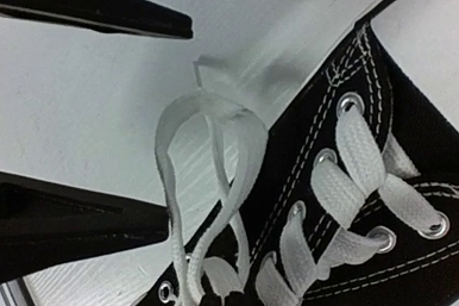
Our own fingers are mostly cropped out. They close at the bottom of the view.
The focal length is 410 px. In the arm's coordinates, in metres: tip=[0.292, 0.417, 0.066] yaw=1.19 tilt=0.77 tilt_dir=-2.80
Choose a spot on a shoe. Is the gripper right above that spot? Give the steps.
Shoe: at (426, 151)
Spot straight below the gripper: (259, 288)
Gap right in the picture ~ 0.042 m
Gap up in the picture ~ 0.037 m
Picture right, in the arm's axes = (cos(yaw), sin(yaw)) = (cos(1.19), sin(1.19)) = (0.372, 0.928)
Picture up, in the arm's axes = (-sin(yaw), cos(yaw)) = (-0.928, 0.372)
Move = gap right * picture right + gap up * picture up = 0.042 * (0.372, 0.928) + 0.037 * (-0.928, 0.372) = (-0.019, 0.053) m
Target = tip + move = (0.292, 0.417) + (-0.019, 0.053) = (0.273, 0.470) m
Distance to move = sqrt((-0.019)**2 + 0.053**2) = 0.056 m
Lined up (within 0.02 m)? 0.056 >= 0.02, so no
